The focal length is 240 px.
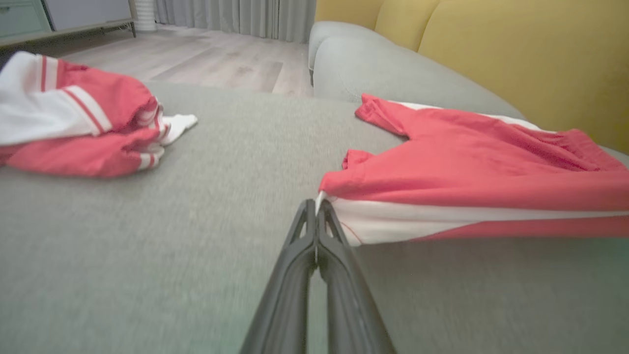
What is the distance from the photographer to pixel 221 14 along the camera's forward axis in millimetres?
3011

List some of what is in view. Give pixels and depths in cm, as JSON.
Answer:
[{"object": "yellow backrest", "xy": [540, 59], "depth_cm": 68.4}]

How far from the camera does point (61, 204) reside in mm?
159

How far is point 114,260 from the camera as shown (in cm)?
13.7

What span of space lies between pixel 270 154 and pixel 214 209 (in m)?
0.081

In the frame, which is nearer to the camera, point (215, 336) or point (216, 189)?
point (215, 336)

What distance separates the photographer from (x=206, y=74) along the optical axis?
5.292 ft

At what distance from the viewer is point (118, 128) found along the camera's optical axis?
21.2 centimetres

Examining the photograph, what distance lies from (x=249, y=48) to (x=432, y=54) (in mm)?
1899

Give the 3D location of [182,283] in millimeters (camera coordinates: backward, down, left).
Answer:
(-133, 53, 75)

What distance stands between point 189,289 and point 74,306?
57 mm

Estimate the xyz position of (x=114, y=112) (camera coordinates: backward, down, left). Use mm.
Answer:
(-210, -68, 181)

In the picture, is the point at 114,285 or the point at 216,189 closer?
the point at 114,285

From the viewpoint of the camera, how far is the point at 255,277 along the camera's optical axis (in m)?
0.140

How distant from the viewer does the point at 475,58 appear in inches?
37.84

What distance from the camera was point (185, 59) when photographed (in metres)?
1.836

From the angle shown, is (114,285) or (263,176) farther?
(263,176)

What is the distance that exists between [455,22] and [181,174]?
56.67 inches
